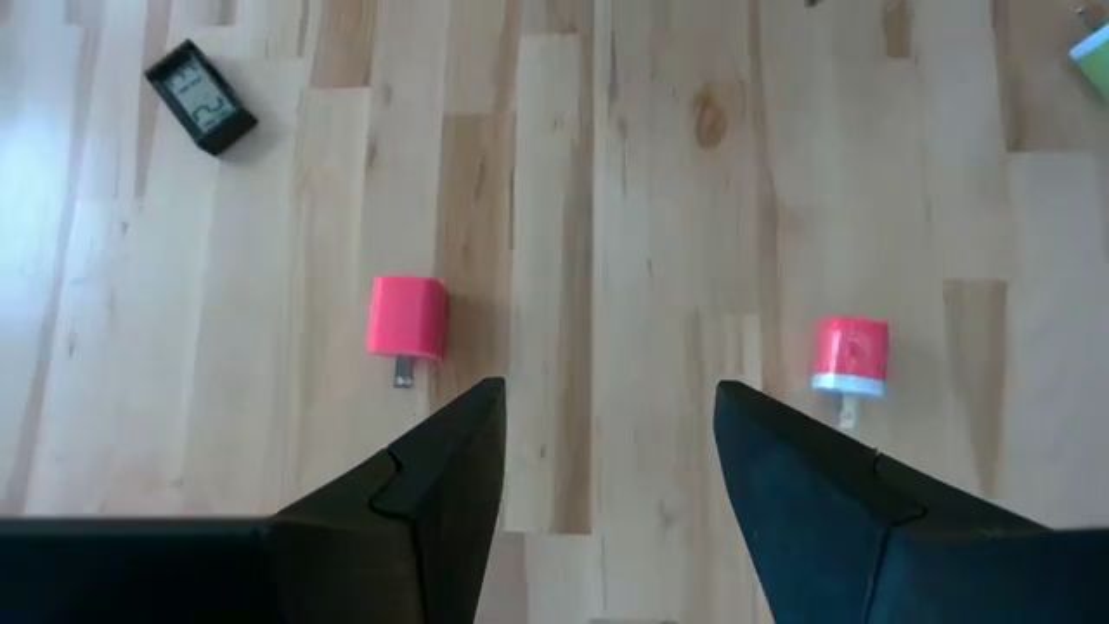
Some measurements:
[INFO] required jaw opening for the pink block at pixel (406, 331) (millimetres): 37
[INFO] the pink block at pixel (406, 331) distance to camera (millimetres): 272
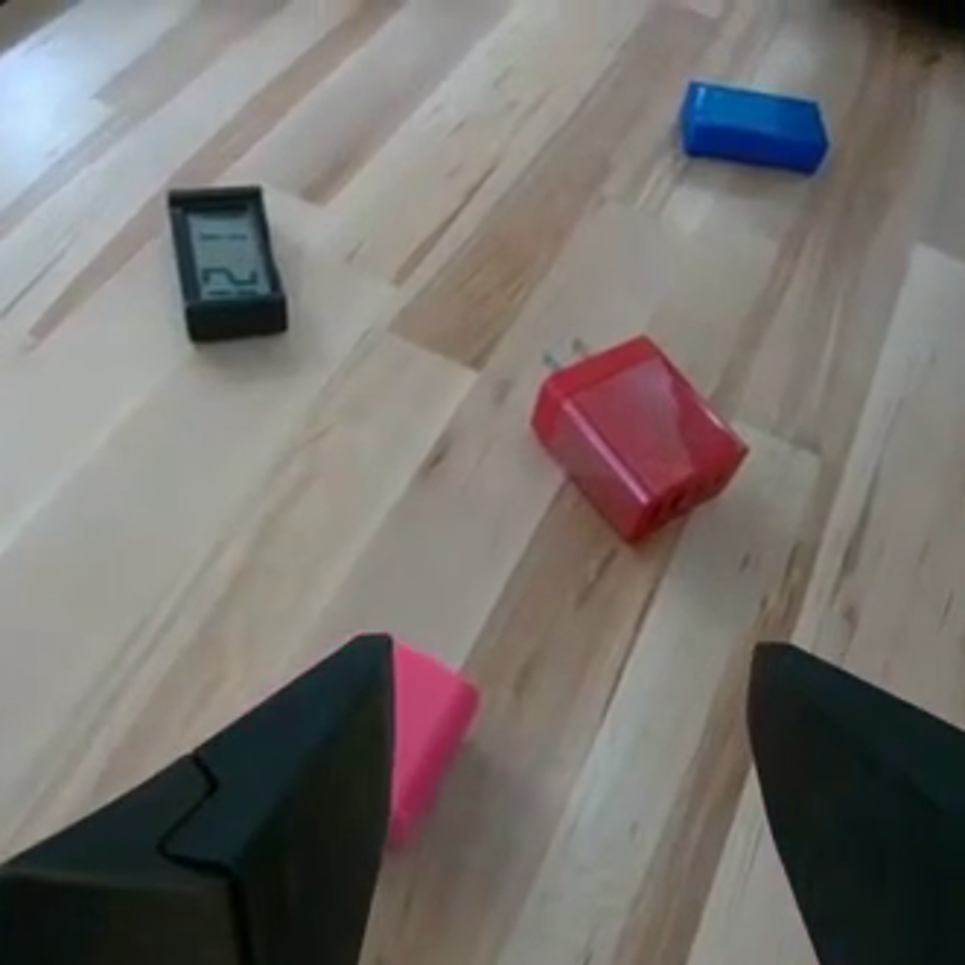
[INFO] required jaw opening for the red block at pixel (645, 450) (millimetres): 61
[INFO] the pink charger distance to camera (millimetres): 239
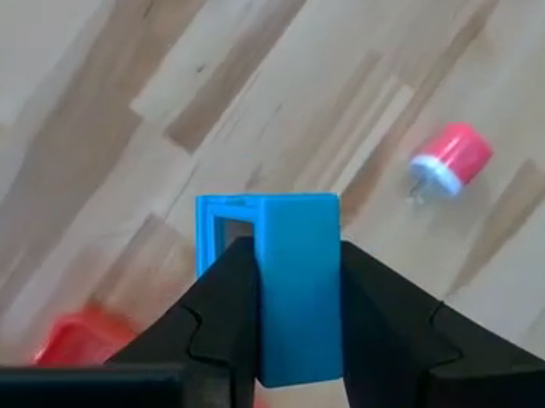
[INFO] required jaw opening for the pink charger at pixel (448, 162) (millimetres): 33
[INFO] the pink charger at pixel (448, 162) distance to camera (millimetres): 290
